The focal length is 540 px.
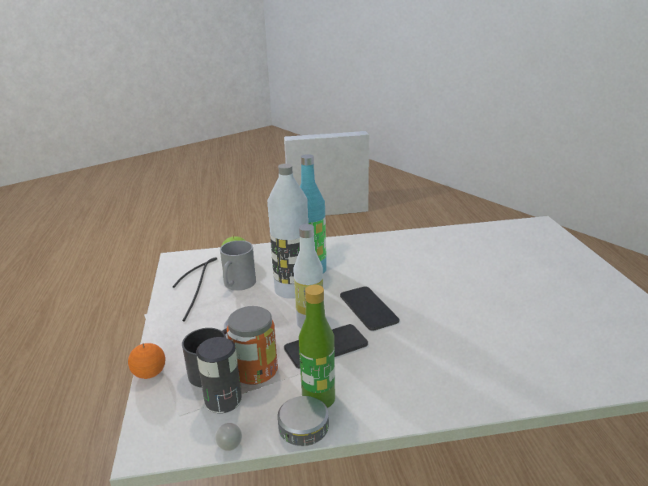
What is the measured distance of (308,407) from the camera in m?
0.905

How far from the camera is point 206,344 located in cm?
92.0

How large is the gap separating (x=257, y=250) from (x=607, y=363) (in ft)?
2.867

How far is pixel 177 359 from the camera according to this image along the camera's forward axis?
107.6 centimetres

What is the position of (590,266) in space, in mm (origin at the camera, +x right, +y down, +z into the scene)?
(670, 60, 1355)

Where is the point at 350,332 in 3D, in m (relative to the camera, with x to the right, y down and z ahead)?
(0.055, 0.187, 1.126)

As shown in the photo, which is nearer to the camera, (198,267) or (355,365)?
(355,365)

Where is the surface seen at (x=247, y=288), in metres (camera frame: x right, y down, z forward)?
(-0.185, 0.111, 1.302)

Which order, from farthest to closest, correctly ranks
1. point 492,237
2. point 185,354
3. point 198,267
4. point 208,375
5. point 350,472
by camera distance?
point 350,472
point 492,237
point 198,267
point 185,354
point 208,375

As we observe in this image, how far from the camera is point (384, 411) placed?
3.079 feet

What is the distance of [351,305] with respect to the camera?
1214 millimetres

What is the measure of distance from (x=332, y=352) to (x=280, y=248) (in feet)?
1.182

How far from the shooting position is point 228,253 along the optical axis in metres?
1.322

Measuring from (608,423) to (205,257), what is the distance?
140.0cm

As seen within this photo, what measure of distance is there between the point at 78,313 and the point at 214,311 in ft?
4.763

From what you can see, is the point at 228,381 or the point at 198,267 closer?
the point at 228,381

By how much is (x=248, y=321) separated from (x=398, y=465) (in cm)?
92.4

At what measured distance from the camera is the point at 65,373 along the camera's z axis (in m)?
2.038

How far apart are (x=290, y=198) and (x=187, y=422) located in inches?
19.32

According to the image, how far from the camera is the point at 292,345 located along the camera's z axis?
1093 millimetres

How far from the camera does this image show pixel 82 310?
7.909 feet

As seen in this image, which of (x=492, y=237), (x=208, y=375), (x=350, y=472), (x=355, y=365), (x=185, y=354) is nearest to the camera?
(x=208, y=375)

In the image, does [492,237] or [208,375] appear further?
[492,237]
